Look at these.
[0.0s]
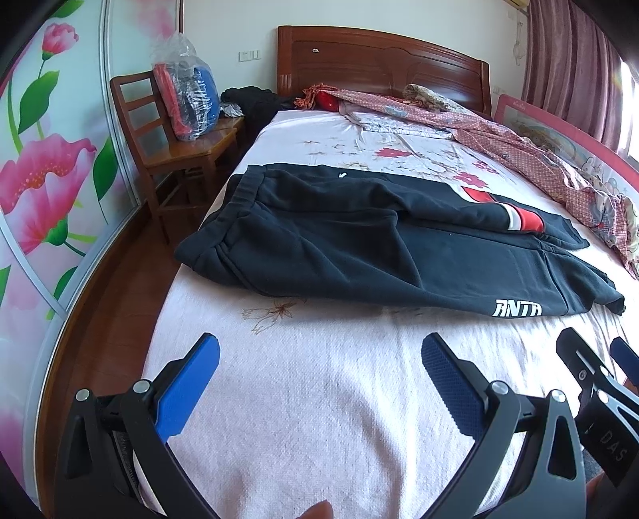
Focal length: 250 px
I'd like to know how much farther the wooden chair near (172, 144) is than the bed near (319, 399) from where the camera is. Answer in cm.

about 74.8 cm

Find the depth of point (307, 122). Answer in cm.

about 89.9 cm

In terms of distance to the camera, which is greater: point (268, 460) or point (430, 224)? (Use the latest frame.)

point (430, 224)

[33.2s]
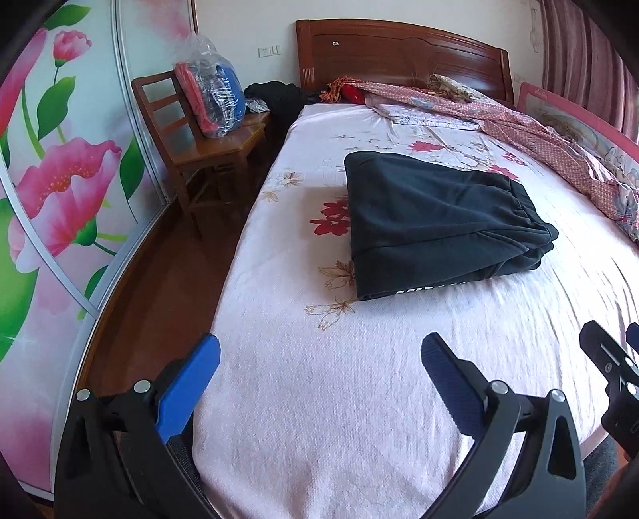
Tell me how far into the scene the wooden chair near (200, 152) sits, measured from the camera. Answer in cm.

about 86.2 cm

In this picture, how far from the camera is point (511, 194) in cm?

about 29.1 cm

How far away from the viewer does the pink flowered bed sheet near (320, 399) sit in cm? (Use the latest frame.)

about 18.7 cm

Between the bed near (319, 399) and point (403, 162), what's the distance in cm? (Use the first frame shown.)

about 58.9 cm

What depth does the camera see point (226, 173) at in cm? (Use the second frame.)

about 125.7 cm

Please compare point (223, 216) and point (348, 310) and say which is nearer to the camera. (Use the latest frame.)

point (348, 310)

